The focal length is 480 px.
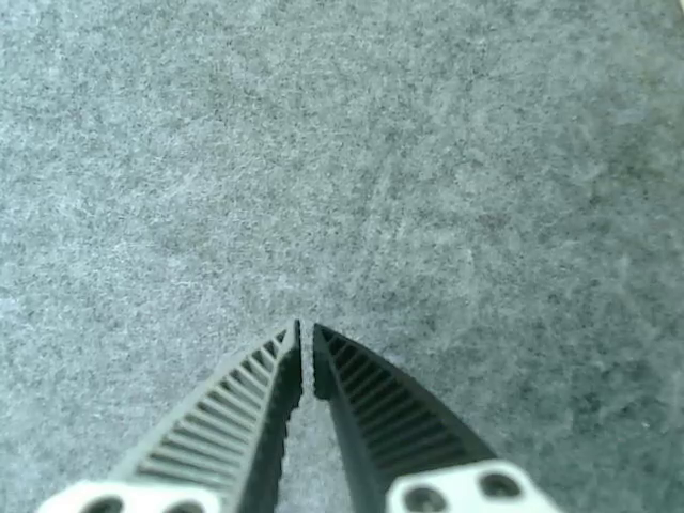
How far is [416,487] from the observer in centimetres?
7.0

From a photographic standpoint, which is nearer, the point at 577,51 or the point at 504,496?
the point at 504,496

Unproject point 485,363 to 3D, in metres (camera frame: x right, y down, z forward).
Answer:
(0.046, 0.033, 0.152)

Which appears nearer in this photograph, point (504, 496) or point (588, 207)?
point (504, 496)

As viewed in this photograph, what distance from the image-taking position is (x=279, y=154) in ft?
0.564

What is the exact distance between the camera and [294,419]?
15.6cm

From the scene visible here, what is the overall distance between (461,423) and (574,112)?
12.0 centimetres

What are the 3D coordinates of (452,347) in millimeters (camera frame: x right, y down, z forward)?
(36, 29, 154)

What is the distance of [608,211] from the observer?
15.5 cm

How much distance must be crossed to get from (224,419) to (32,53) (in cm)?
17.9

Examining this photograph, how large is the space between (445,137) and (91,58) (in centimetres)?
13.9

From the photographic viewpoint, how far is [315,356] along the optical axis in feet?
0.395

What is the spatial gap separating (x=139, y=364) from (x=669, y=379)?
16.9cm

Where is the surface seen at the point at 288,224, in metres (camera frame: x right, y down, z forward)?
(-0.018, -0.012, 0.167)

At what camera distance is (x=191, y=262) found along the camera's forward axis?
6.67 inches

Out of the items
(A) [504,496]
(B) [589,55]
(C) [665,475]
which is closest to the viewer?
(A) [504,496]

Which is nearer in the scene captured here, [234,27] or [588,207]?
[588,207]

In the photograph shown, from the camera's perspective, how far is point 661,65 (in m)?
0.161

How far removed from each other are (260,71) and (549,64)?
10.2cm

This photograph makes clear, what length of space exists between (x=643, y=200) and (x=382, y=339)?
0.310ft

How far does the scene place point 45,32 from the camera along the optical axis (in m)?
0.192

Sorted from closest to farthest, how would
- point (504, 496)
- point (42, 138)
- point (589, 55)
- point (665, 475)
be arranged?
point (504, 496) → point (665, 475) → point (589, 55) → point (42, 138)

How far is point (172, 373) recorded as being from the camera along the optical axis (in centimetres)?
16.4
